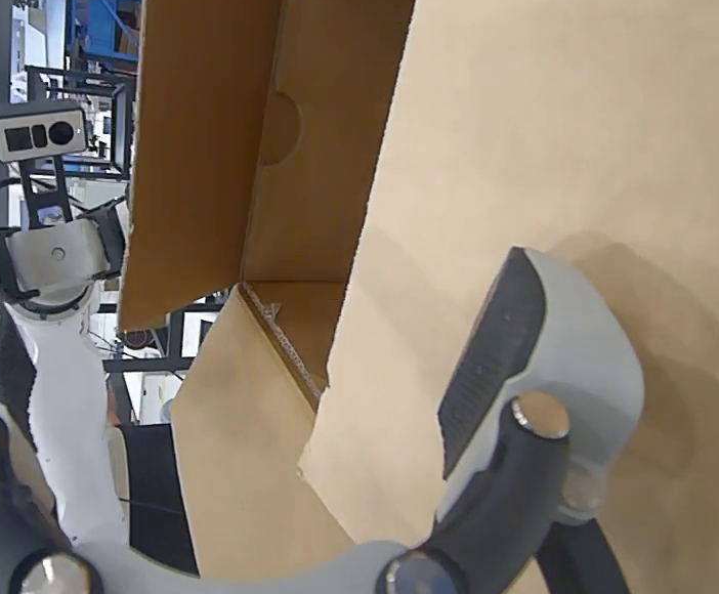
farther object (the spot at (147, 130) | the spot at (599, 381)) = the spot at (147, 130)
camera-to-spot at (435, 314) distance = 16 cm
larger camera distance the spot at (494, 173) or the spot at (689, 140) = the spot at (494, 173)
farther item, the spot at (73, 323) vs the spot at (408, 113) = the spot at (73, 323)
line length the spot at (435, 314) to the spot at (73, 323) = 35 cm
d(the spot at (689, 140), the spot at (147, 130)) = 22 cm
